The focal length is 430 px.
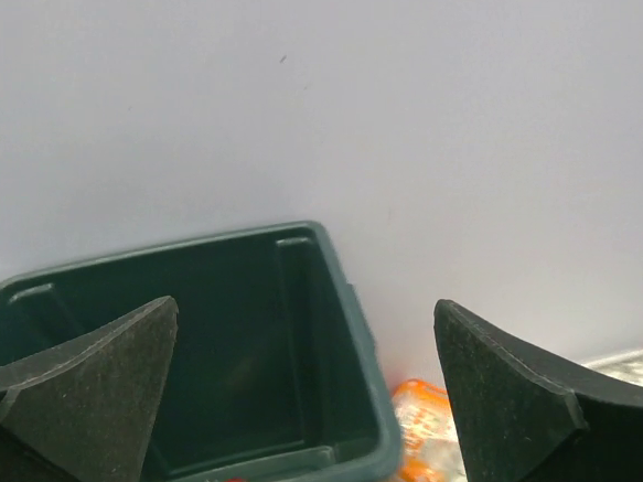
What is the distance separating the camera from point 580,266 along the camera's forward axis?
1.804 feet

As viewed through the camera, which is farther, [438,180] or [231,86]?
[438,180]

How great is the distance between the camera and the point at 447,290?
1.726 ft

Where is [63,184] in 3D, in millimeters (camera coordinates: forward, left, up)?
(383, 228, 50)

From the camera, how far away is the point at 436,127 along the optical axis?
16.46 inches

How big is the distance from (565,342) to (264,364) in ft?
1.46

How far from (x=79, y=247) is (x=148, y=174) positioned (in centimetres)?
10.2

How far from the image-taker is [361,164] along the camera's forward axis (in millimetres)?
424

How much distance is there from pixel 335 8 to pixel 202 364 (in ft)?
1.27

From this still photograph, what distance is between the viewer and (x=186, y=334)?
1.534 ft

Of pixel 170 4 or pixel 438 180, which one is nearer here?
pixel 170 4

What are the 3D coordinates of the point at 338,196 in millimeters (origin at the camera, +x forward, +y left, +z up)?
(436, -17, 44)

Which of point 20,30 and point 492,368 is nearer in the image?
point 492,368

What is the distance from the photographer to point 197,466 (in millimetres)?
565

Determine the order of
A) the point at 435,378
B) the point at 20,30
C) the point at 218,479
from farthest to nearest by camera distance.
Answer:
1. the point at 435,378
2. the point at 218,479
3. the point at 20,30

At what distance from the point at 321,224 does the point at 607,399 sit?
1.236ft

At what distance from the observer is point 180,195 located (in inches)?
16.04

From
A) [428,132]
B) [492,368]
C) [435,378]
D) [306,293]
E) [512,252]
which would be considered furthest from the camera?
[435,378]

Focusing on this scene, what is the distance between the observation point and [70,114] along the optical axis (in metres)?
0.36

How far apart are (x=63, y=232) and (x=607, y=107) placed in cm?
55.1

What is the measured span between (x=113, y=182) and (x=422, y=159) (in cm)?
29.3

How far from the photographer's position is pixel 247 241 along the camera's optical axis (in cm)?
42.8

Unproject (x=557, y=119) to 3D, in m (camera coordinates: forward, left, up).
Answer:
(0.438, -0.240, 0.123)
